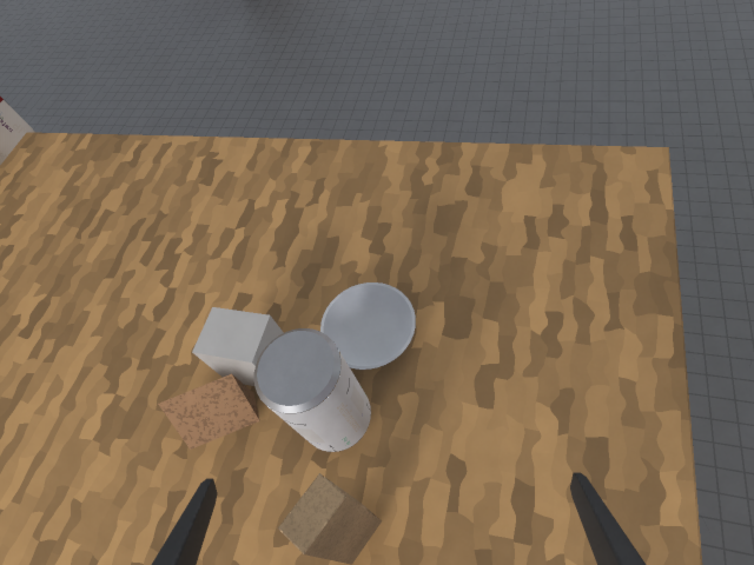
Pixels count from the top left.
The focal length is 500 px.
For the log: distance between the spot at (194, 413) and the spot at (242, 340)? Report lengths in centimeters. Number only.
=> 8.6
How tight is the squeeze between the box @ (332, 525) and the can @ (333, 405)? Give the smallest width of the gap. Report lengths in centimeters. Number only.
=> 4.6
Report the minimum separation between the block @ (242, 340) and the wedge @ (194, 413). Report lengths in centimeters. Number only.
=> 0.6
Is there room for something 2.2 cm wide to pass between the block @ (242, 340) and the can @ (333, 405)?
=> yes
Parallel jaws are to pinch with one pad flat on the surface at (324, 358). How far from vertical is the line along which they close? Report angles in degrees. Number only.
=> 0
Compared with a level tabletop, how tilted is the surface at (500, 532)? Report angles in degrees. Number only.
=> 0
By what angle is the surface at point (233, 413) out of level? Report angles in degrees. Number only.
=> 59
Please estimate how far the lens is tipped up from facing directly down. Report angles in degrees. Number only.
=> 33
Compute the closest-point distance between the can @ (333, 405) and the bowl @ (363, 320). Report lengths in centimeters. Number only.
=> 0.8
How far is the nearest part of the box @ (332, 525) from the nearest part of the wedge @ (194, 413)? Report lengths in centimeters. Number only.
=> 12.5
